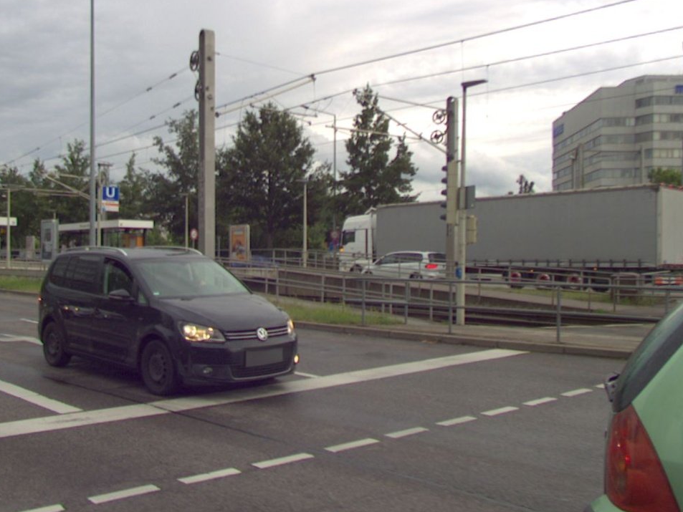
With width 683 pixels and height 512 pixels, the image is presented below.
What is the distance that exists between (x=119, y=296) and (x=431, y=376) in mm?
4064

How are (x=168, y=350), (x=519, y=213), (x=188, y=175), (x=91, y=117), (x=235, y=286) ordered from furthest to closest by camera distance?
(x=188, y=175), (x=519, y=213), (x=91, y=117), (x=235, y=286), (x=168, y=350)

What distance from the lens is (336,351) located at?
448 inches

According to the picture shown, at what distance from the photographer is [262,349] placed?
772 cm

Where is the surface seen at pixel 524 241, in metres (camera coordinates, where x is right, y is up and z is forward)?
(7.61, 0.59, 32.06)

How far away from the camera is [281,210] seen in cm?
5502

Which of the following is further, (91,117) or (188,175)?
(188,175)

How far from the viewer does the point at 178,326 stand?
7412 mm

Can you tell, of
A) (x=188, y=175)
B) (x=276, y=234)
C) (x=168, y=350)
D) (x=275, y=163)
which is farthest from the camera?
(x=188, y=175)

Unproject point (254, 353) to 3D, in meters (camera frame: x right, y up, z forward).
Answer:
(-0.92, -1.00, 7.49)

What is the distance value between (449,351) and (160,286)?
491cm

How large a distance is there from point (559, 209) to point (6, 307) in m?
21.8

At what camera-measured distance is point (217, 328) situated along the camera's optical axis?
7441mm

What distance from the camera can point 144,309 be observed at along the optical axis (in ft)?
25.5

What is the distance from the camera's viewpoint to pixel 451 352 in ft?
37.5

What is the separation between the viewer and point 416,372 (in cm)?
978

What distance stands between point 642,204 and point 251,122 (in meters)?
33.7

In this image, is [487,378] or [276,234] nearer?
[487,378]

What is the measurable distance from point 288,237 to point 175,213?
10.7 m

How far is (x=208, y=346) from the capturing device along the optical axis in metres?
7.37

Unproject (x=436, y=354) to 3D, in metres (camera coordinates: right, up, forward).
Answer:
(1.42, -1.45, 11.30)

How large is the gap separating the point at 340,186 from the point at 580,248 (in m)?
21.0

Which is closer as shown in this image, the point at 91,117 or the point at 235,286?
the point at 235,286
